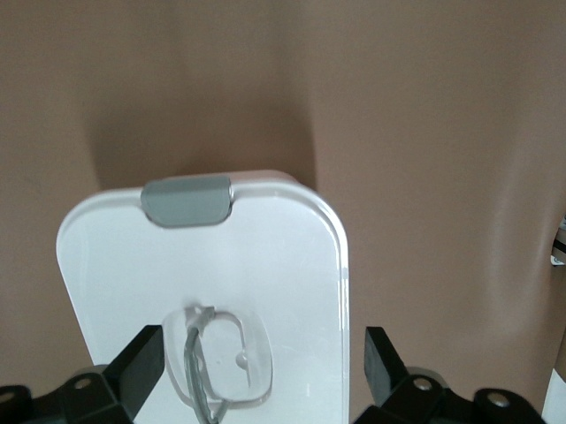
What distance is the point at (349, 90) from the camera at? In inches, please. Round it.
14 inches
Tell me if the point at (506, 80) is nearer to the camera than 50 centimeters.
yes
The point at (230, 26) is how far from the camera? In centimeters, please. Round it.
34 centimeters
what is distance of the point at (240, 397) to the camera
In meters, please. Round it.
0.33 meters
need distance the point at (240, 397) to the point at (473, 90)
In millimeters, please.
399 millimeters
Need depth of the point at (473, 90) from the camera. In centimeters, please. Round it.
37 centimeters
